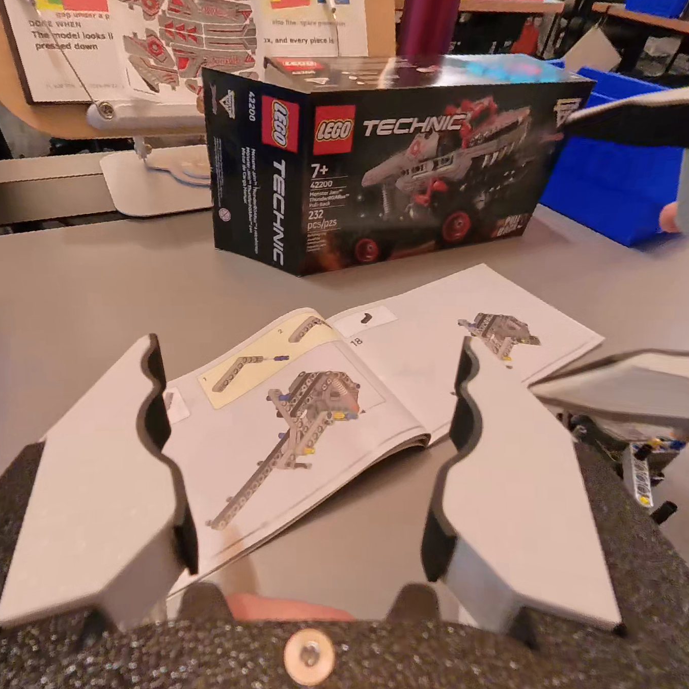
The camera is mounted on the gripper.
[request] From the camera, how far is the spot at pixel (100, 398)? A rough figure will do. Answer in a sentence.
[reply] The camera sees the spot at pixel (100, 398) at a depth of 95 millimeters.
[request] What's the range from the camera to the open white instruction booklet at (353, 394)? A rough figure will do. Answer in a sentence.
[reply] Measured from the camera, the open white instruction booklet at (353, 394) is 245 millimeters away.
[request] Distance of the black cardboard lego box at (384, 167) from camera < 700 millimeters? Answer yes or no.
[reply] yes
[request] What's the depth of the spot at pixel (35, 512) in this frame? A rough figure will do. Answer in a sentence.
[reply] The range from the camera to the spot at pixel (35, 512) is 66 millimeters.
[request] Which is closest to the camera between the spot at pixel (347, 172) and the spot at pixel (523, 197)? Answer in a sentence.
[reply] Measured from the camera, the closer of the spot at pixel (347, 172) and the spot at pixel (523, 197) is the spot at pixel (347, 172).
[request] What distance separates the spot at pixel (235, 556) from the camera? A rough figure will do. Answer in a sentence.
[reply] The camera depth at the spot at pixel (235, 556) is 192 millimeters.
